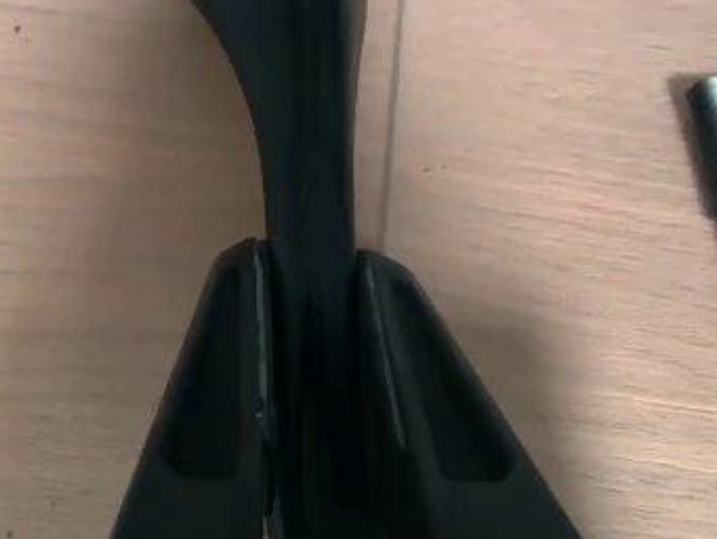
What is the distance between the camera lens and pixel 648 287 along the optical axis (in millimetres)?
143

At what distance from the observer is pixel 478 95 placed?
15.9 cm

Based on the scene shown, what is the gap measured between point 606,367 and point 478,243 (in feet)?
0.109

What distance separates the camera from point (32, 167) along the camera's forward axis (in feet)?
0.438

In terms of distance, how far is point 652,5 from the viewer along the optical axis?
0.585ft

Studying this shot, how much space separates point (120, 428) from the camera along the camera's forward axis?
0.120 meters

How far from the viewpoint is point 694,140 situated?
0.526ft

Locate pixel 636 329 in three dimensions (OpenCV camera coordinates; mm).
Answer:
(52, 12, 139)

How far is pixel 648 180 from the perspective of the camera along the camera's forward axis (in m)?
0.154

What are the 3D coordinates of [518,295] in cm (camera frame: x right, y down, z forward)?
(3.0, 0.5, 13.8)

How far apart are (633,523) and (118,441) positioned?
0.091 metres

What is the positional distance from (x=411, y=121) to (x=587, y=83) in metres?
0.043

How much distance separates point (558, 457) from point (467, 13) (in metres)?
0.104

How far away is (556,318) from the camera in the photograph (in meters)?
0.137
